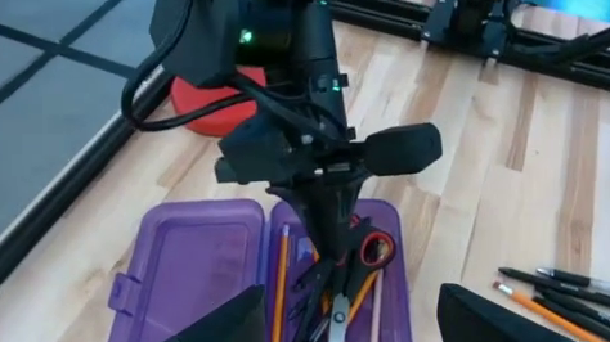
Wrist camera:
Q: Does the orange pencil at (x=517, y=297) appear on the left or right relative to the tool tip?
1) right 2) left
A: 1
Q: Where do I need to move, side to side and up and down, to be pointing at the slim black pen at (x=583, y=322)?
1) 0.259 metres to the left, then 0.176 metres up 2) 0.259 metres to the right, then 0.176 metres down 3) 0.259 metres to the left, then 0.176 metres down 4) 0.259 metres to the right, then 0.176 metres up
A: 2
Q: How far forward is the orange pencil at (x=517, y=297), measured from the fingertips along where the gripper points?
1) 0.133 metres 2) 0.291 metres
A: 2
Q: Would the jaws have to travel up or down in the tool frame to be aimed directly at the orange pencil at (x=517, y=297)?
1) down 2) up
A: 1
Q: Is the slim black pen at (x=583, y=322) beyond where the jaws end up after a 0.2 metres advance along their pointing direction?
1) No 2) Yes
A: 2
